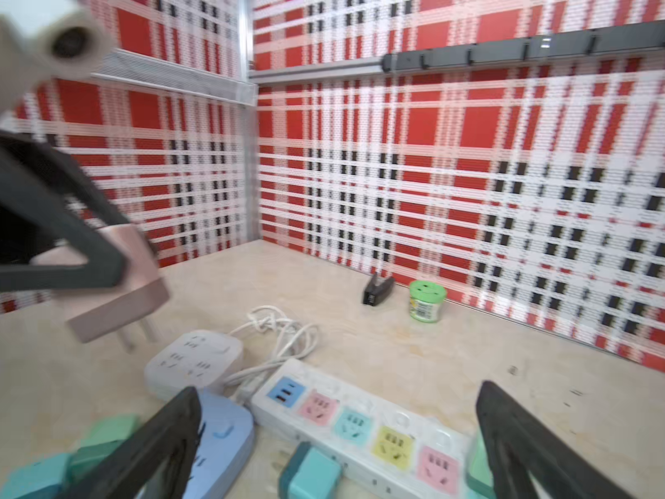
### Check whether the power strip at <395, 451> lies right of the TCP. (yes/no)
Yes.

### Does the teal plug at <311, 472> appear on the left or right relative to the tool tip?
left

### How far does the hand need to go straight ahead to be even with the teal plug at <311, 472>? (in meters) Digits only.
0.074

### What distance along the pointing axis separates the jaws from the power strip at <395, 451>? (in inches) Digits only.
3.6

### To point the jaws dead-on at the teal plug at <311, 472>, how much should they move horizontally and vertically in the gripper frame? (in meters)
0.019 left, 0.193 down

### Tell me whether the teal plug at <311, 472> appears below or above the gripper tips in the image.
Below.

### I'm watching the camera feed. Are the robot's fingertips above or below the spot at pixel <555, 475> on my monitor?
Above.

